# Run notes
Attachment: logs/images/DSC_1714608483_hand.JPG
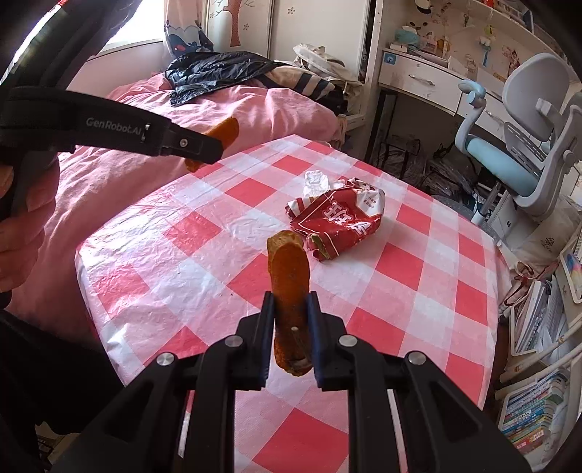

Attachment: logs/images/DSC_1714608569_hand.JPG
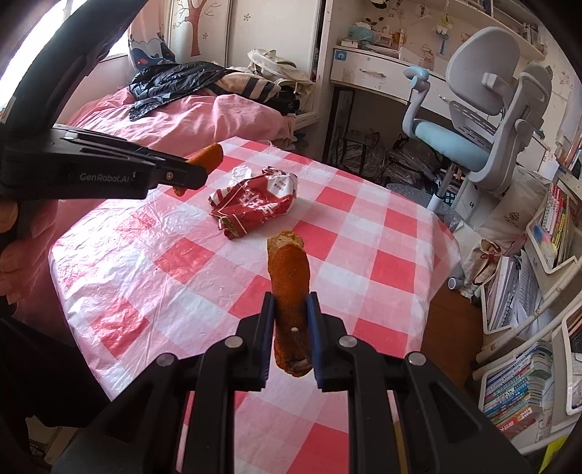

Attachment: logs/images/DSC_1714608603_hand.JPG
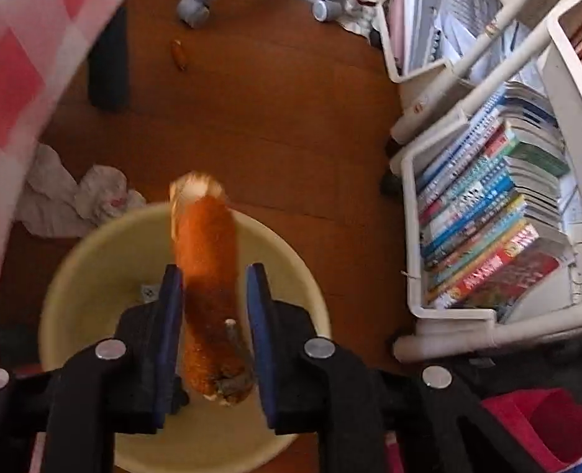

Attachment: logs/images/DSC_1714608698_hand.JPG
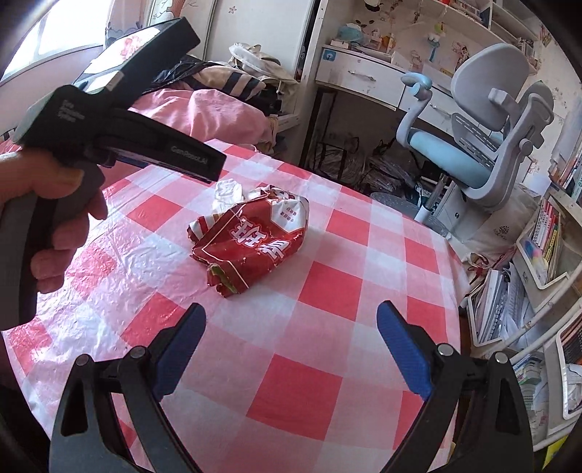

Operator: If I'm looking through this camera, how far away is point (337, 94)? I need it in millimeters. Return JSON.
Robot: {"answer_mm": 1265}
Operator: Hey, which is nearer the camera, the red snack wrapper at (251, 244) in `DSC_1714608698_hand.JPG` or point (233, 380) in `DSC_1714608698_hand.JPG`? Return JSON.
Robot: {"answer": "point (233, 380) in `DSC_1714608698_hand.JPG`"}
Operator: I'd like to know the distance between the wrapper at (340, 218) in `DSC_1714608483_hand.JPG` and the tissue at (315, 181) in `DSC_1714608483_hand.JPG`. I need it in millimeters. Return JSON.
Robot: {"answer_mm": 92}
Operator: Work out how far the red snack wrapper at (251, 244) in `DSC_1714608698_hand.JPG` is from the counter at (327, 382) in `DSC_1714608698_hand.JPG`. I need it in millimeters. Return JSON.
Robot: {"answer_mm": 142}
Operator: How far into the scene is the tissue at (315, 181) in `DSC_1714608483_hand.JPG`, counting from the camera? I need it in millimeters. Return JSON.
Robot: {"answer_mm": 330}
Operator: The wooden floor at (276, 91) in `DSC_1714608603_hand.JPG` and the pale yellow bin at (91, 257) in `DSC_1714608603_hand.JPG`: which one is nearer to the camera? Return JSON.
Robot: {"answer": "pale yellow bin"}
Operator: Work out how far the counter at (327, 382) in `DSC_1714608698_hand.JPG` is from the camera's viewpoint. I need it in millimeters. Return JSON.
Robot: {"answer_mm": 143}
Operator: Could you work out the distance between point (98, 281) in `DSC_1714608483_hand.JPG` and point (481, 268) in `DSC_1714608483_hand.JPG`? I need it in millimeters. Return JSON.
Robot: {"answer_mm": 496}
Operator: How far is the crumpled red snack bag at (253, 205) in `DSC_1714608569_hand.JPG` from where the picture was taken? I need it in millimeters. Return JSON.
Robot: {"answer_mm": 300}
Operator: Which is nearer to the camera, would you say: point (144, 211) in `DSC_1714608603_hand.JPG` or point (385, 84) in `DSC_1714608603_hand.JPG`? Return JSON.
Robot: {"answer": "point (144, 211) in `DSC_1714608603_hand.JPG`"}
